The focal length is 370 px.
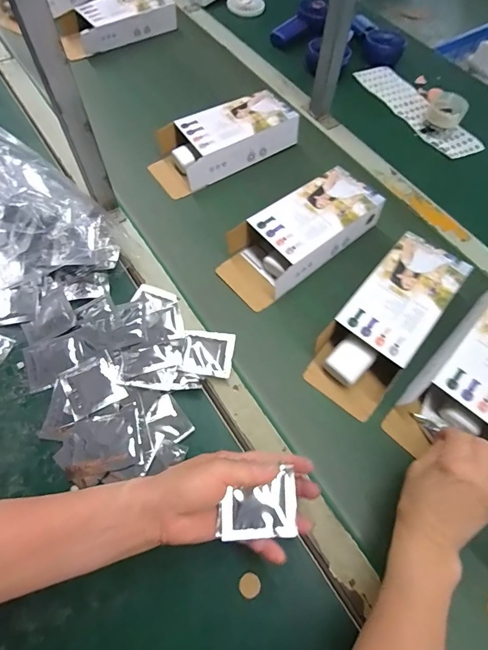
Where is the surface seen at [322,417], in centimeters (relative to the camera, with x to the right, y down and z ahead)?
(12.9, 15.2, 60.8)

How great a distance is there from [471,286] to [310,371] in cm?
30.1

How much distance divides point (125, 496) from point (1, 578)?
0.104m

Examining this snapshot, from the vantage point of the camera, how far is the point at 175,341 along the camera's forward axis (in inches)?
18.60

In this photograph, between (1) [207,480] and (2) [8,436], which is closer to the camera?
(1) [207,480]

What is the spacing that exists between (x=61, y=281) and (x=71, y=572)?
35.8 centimetres

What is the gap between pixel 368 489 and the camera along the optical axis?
49.4 cm

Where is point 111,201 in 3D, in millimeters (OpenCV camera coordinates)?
(-207, -193, 578)

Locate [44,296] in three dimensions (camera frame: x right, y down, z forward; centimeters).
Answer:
(-26.9, -3.8, 49.9)

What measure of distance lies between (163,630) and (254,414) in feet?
0.750

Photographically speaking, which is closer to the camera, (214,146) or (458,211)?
(214,146)

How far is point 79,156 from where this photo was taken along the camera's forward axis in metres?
0.490

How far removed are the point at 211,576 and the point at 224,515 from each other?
88 mm

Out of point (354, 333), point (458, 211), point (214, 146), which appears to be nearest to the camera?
point (354, 333)

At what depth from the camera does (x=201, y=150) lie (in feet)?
1.956

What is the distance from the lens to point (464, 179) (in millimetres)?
881

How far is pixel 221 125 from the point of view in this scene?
626mm

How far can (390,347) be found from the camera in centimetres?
44.4

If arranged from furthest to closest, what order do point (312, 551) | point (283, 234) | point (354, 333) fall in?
point (283, 234)
point (354, 333)
point (312, 551)

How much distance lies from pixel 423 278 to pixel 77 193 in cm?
50.3

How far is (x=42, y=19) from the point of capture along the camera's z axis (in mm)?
361

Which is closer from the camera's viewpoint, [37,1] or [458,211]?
[37,1]

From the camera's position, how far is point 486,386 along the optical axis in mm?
426
